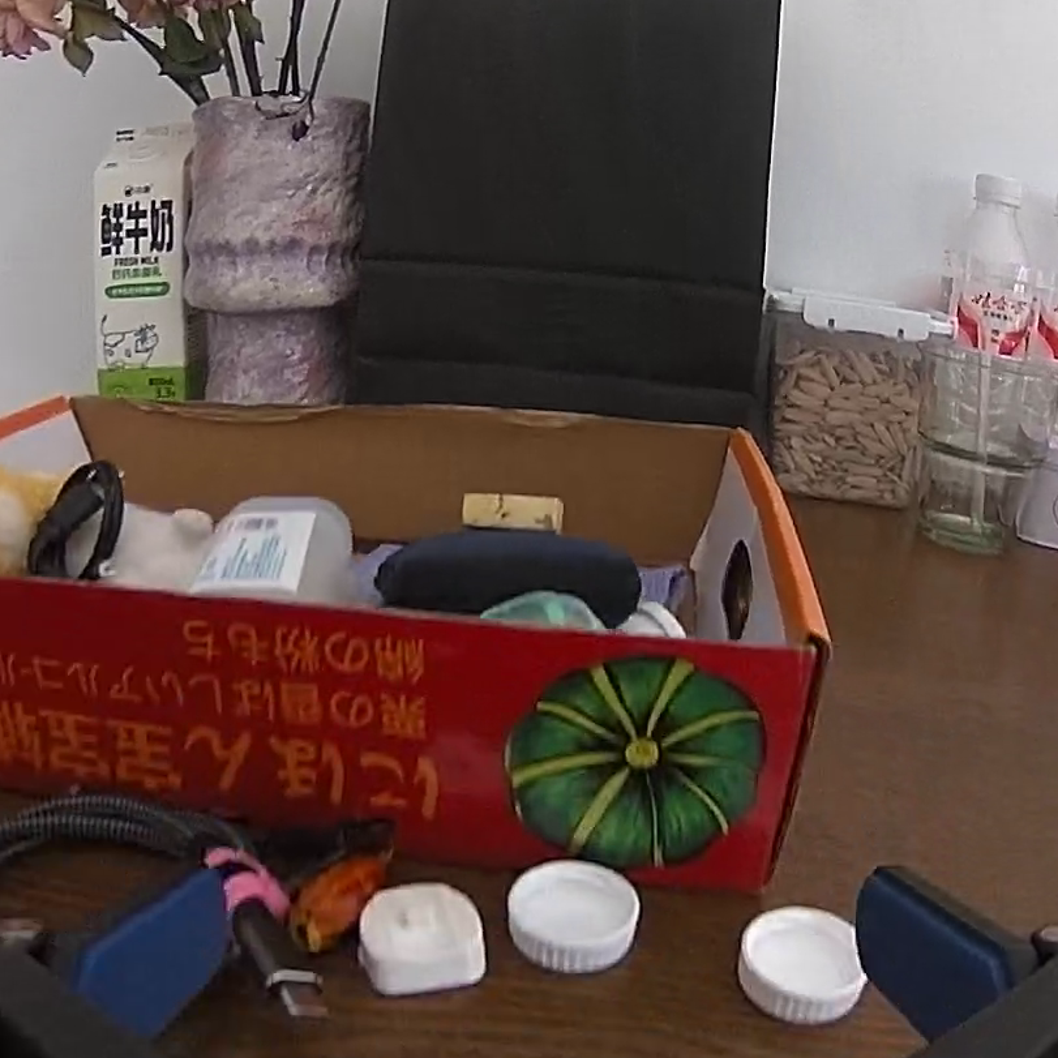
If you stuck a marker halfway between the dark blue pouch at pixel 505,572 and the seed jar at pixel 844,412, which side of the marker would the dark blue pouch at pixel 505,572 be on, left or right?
left
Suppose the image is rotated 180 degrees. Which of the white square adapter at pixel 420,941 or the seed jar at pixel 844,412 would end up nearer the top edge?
the white square adapter
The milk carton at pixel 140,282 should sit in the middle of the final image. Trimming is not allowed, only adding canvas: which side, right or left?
left
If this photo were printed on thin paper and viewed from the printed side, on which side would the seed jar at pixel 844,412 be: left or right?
right
